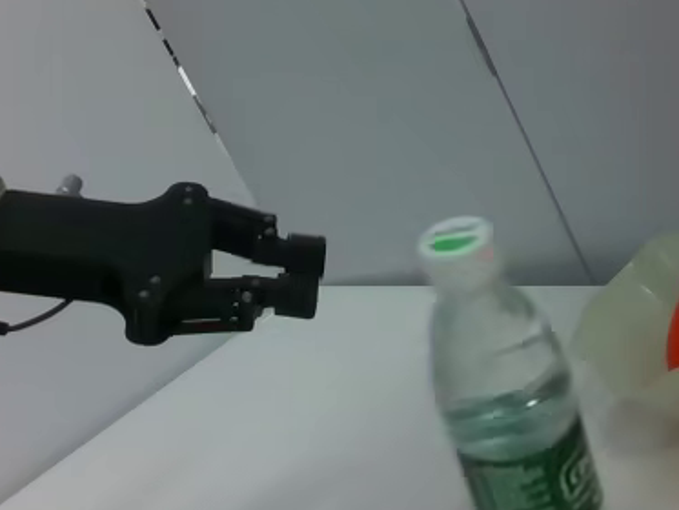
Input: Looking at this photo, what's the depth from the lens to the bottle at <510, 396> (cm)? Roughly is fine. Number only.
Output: 46
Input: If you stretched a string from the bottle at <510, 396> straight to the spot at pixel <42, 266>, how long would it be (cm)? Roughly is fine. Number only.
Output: 21
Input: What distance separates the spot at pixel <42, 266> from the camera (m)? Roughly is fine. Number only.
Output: 0.50
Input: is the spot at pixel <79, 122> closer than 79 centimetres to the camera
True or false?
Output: False
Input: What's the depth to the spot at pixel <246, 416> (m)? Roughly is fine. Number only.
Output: 0.90
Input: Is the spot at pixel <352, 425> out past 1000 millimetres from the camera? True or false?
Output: False
